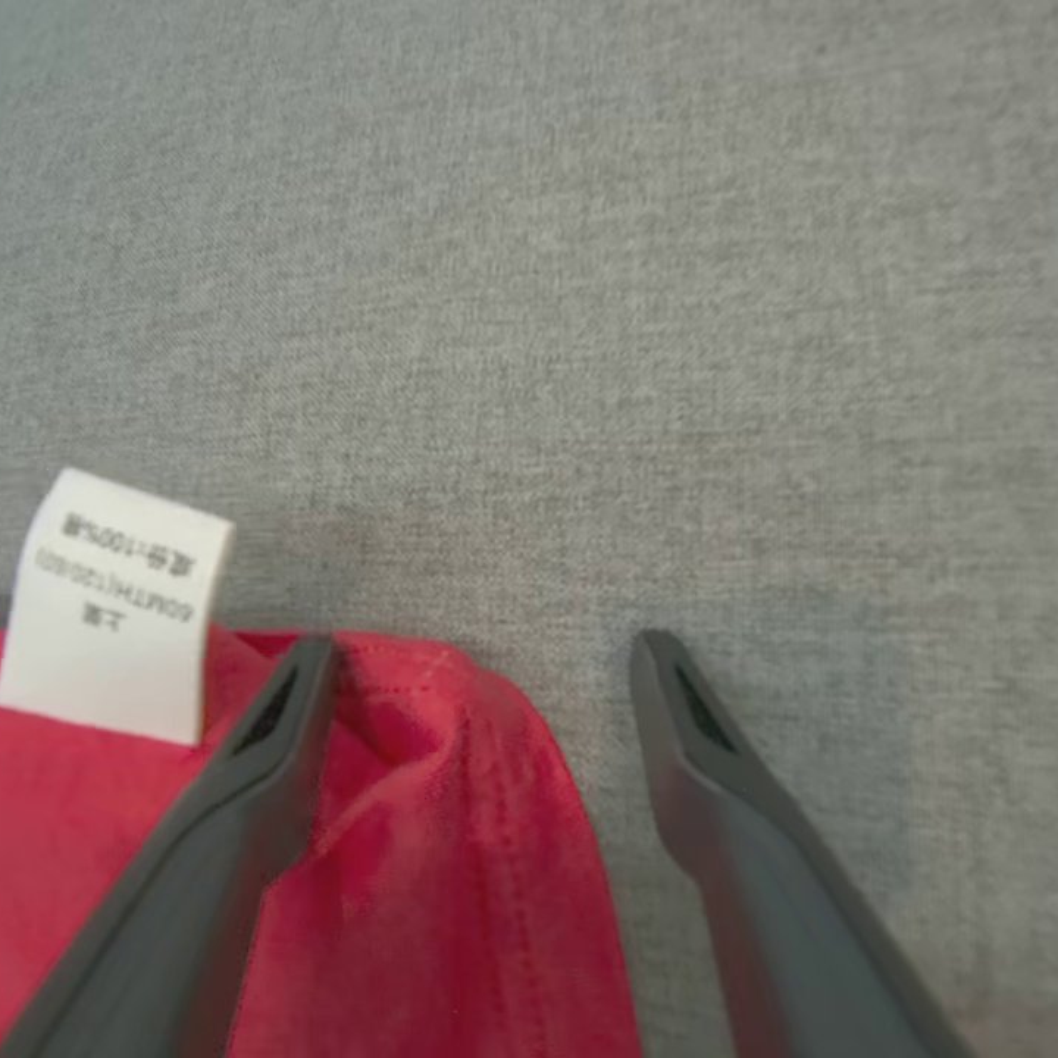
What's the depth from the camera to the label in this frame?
approx. 8.4cm
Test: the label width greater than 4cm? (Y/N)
N
